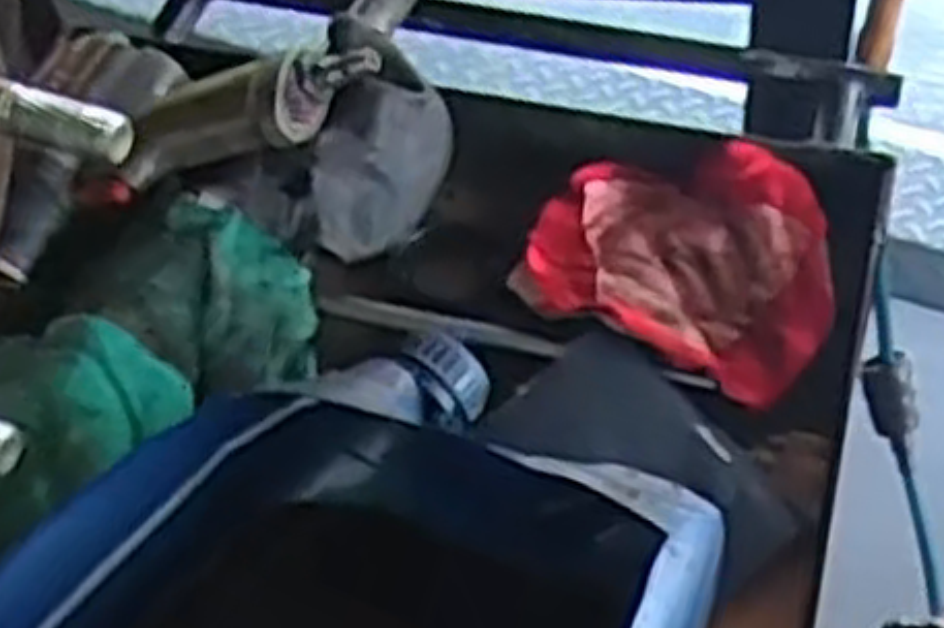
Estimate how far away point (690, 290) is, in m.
0.75
